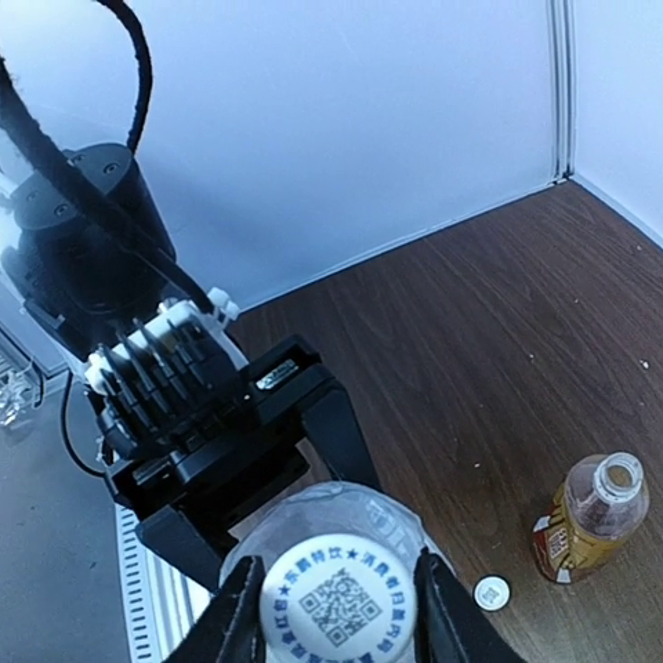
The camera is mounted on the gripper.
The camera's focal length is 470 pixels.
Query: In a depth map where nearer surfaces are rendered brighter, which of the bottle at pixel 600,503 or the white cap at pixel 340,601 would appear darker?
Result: the bottle
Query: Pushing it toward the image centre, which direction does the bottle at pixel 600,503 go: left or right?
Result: left
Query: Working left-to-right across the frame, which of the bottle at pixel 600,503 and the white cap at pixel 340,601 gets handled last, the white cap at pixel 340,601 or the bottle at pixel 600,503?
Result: the bottle
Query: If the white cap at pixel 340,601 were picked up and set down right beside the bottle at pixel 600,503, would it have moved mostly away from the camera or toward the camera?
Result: away from the camera
